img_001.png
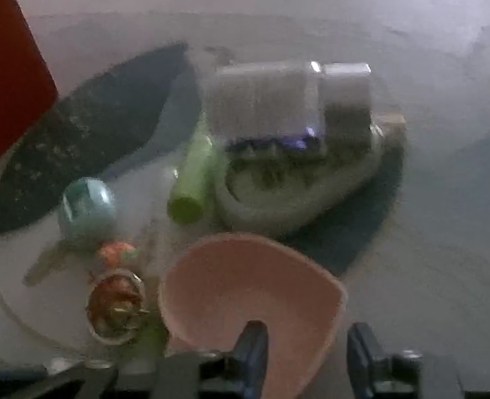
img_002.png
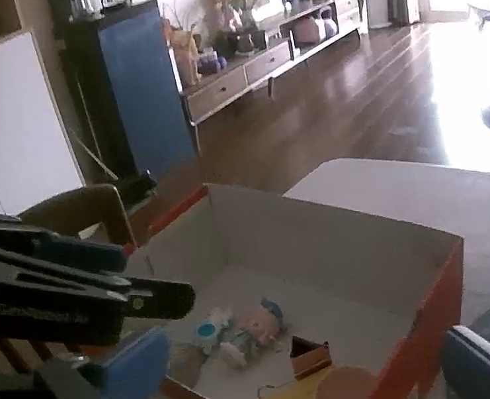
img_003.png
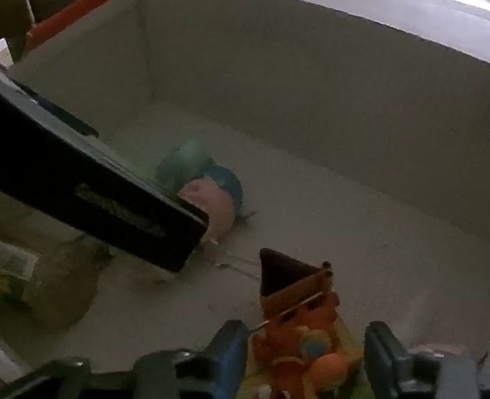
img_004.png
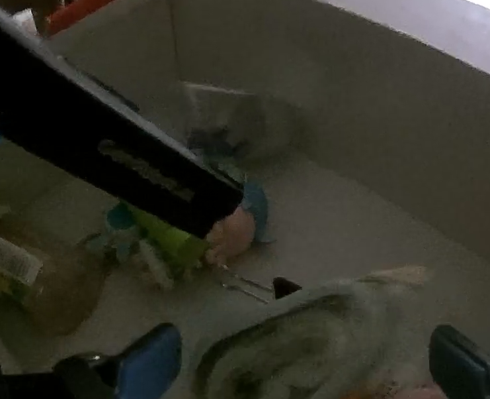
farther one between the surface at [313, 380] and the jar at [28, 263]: the jar at [28, 263]
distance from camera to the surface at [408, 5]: 0.418 m
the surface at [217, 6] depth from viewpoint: 0.270 m
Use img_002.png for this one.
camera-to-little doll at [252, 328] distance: 0.430 m
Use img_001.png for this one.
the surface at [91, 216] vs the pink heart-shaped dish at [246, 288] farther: the surface at [91, 216]
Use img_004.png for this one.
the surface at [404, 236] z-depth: 0.256 m
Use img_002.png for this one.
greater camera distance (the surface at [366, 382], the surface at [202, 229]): the surface at [202, 229]
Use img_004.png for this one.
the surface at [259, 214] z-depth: 0.256 m
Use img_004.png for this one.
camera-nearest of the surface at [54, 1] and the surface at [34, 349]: the surface at [34, 349]
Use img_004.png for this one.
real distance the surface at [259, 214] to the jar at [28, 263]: 0.118 m
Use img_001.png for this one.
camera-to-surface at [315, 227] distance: 0.212 m
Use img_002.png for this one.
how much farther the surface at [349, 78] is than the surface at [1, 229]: 3.153 m
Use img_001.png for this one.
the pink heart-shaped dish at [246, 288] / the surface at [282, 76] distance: 0.086 m
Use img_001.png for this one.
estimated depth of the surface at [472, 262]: 0.184 m
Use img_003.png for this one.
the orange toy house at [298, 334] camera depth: 0.185 m
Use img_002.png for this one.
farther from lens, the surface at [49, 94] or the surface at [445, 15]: the surface at [445, 15]
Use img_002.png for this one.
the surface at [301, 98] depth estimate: 3.217 m
